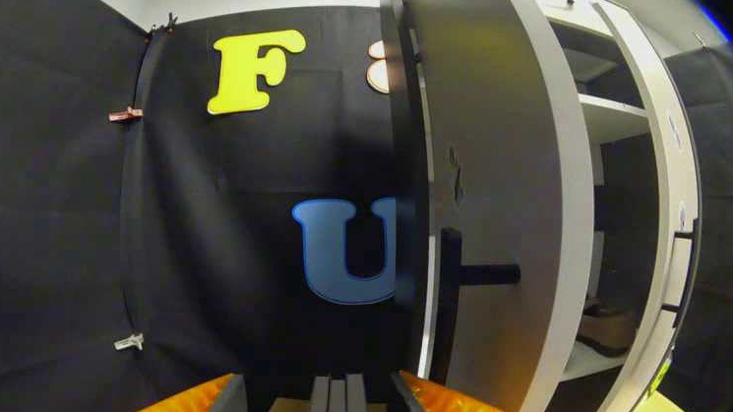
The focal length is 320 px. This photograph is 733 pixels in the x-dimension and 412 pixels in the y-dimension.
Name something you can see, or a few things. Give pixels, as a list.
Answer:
- shoe cabinet [622, 118]
- tan shoe [607, 323]

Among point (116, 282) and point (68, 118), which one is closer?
point (68, 118)

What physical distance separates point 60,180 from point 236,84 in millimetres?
562

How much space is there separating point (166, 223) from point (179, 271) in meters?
0.15

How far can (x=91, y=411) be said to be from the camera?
13.71 inches

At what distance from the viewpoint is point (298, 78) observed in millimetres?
824

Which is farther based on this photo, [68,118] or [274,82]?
[274,82]

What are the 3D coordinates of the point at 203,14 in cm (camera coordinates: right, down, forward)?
(-51.2, -77.3, 77.9)

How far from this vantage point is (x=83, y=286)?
470 mm

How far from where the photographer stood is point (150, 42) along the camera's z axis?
2.365ft

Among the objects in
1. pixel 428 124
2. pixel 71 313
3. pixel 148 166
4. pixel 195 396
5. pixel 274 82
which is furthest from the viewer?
pixel 274 82

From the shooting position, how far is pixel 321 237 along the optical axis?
32.24 inches

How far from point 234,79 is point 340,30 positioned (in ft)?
1.22

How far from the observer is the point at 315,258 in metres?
0.81

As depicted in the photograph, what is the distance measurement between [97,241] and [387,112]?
2.791 ft

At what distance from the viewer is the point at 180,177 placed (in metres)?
0.73

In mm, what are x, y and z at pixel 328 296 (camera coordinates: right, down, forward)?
(-100, 279, 816)

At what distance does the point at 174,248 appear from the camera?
721 millimetres
